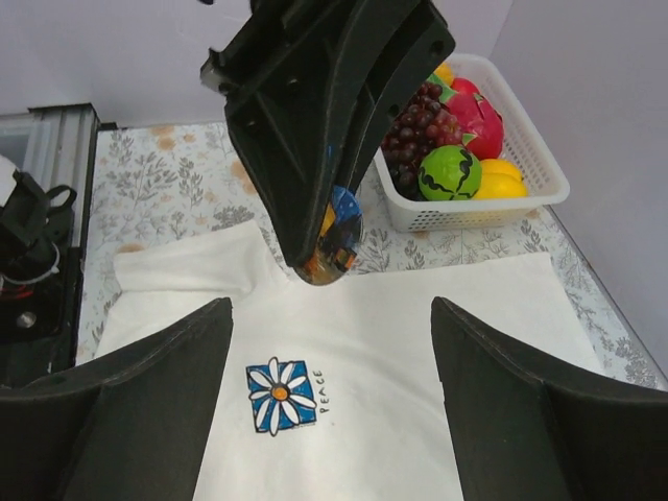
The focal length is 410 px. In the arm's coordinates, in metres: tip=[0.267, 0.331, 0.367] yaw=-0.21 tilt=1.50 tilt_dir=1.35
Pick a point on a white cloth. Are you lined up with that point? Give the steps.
White cloth: at (377, 443)
Where the gripper would land if it went straight down: (298, 466)
Offset right in the image ~ 0.085 m
Offset up in the image ~ 0.024 m
Image right, in the arm's axes = (cos(yaw), sin(yaw)) = (cos(-0.21), sin(-0.21)) = (0.978, -0.208)
Image up, in the arm's axes = (-sin(yaw), cos(yaw)) = (0.208, 0.978)
Move = offset right * image right + offset up * image up = 0.085 * (0.978, -0.208) + 0.024 * (0.208, 0.978) = (0.088, 0.006) m
Goal = tip + move = (0.267, 0.331) + (0.088, 0.006) = (0.355, 0.337) m
Distance to move = sqrt(0.088**2 + 0.006**2) = 0.088 m
Lined up (within 0.02 m)? 0.088 >= 0.02, so no
